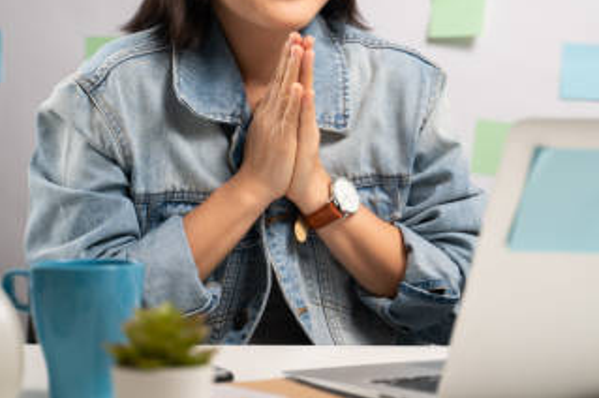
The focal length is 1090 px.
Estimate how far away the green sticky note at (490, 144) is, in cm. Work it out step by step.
Edge pixels: (494, 120), (479, 174)
Physical size: about 10.7 cm
Apparent size = sqrt((494 - 479)^2 + (174 - 120)^2) = 56 px
Distance = focal length * physical size / apparent size = 1090 * 10.7 / 56 = 208.3 cm
